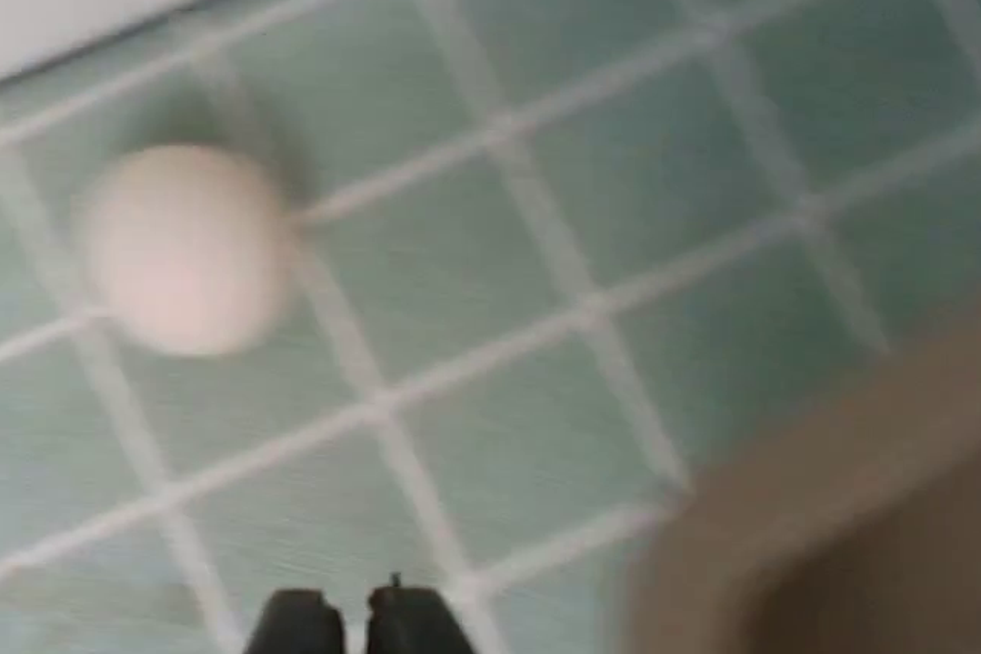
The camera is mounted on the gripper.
[request] 61 millimetres of clearance, enough for the ball at (x=189, y=232)?
[reply] Yes.
[request] Can you tell how far the ball at (x=189, y=232) is from the camera? Answer in mm. A rough figure will do.
[reply] 268 millimetres.
